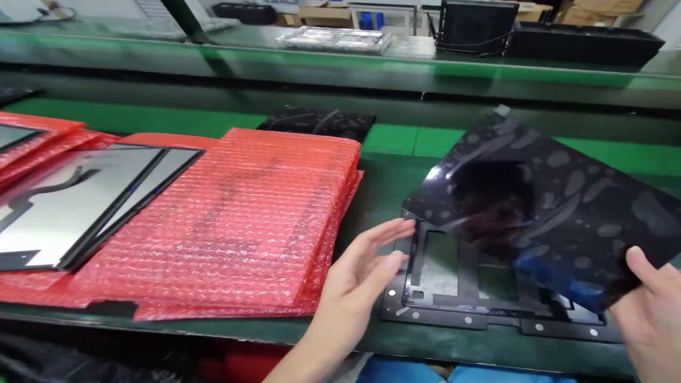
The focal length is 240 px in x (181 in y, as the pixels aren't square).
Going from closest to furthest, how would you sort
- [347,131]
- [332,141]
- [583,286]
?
[583,286], [332,141], [347,131]

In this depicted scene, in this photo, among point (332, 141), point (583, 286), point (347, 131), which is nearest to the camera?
point (583, 286)

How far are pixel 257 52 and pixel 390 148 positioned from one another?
2.796 feet

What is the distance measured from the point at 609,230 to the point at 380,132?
0.46 metres

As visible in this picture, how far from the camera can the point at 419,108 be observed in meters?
0.59

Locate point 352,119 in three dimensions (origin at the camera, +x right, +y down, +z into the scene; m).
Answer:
(0.030, -0.216, 0.574)

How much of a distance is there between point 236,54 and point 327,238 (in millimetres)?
1124

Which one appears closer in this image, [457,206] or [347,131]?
[457,206]

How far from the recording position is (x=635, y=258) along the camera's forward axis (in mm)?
144

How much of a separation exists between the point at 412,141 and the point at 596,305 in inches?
17.55

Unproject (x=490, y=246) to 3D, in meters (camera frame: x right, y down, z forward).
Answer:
(0.144, 0.073, 0.210)

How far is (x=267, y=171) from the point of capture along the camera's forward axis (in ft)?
1.17

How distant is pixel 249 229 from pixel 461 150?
0.24 metres

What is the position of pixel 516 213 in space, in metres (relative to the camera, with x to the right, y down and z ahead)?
(0.163, 0.028, 0.195)

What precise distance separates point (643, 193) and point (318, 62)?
1031mm

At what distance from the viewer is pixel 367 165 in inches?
17.61

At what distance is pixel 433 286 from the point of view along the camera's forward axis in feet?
0.95

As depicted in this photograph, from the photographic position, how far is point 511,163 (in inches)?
7.55

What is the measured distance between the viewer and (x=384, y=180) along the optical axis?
417mm

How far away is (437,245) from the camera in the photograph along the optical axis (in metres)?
0.33

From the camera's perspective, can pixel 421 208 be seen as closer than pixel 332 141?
Yes

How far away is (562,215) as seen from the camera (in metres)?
0.17
